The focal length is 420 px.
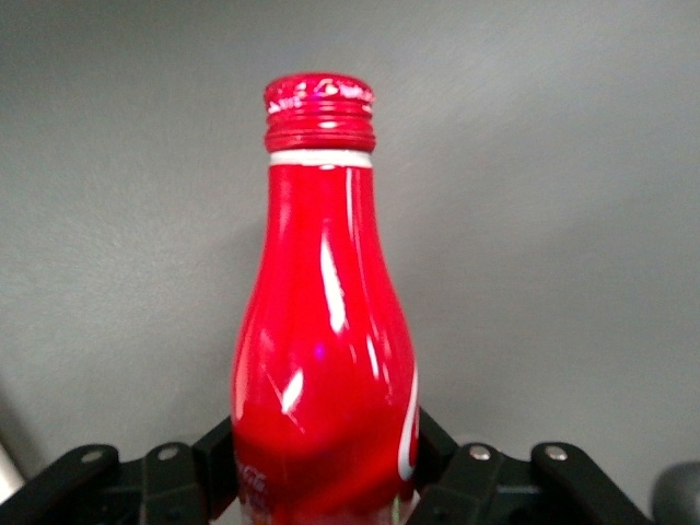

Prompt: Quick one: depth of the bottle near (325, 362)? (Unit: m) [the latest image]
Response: Around 0.104 m

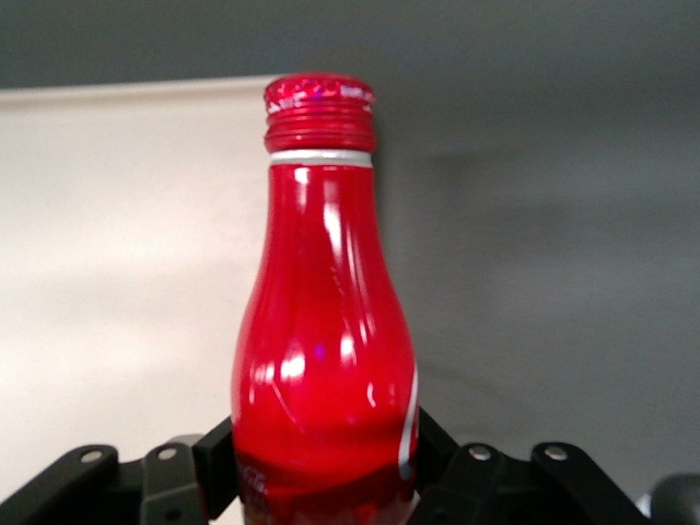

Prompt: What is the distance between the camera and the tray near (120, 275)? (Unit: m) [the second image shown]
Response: Around 0.220 m

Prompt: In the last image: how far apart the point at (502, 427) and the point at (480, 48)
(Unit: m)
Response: Around 0.202 m

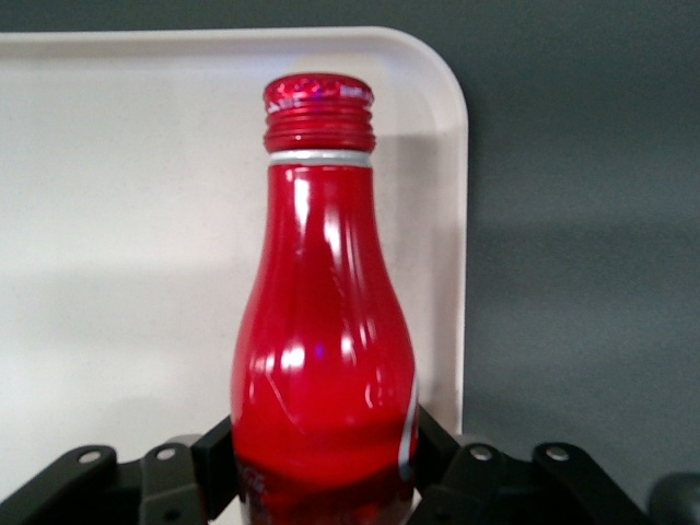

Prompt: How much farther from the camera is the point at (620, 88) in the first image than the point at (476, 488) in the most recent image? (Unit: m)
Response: 0.137 m

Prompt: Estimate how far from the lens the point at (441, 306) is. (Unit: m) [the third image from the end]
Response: Around 0.229 m

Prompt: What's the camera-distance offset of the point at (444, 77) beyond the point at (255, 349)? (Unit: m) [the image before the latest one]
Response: Around 0.099 m

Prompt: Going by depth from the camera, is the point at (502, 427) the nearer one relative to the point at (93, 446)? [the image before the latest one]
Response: No

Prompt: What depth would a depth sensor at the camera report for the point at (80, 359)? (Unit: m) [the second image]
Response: Around 0.226 m

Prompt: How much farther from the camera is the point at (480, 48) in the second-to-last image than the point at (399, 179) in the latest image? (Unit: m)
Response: 0.045 m

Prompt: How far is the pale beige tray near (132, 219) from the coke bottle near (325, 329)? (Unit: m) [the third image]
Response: Around 0.107 m

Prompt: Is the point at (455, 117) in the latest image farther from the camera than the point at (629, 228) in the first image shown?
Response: No

